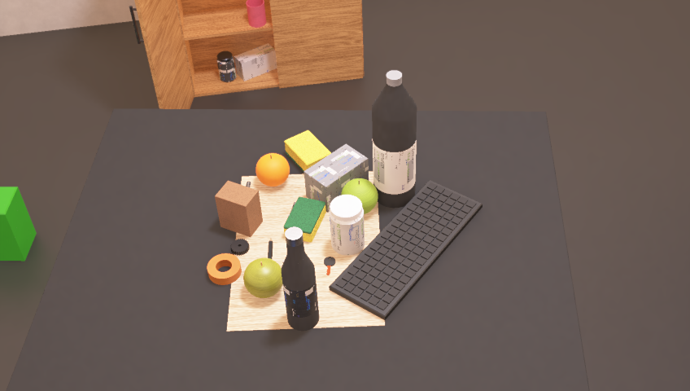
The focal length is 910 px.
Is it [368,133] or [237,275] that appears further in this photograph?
[368,133]

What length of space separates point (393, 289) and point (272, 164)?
0.398 m

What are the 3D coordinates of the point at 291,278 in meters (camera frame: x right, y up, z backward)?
(-0.093, -0.145, -1.581)

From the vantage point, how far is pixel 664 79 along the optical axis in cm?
368.2

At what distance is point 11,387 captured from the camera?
5.299ft

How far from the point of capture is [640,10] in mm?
4040

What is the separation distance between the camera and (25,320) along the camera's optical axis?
9.574ft

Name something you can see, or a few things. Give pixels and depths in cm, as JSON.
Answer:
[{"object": "box", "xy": [239, 208], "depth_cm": 180.5}]

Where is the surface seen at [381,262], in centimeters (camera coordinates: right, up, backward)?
(7.1, -13.1, -177.2)

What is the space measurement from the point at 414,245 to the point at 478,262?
0.130 meters

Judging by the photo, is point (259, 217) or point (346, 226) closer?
point (346, 226)

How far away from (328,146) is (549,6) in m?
2.376

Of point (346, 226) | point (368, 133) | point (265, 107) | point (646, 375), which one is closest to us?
point (346, 226)

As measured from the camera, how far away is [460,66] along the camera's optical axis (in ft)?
12.464

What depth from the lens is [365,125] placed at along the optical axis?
2.093 metres

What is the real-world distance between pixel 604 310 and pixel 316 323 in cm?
146.0

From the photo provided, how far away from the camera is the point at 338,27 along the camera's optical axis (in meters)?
3.573

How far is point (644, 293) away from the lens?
9.507 feet
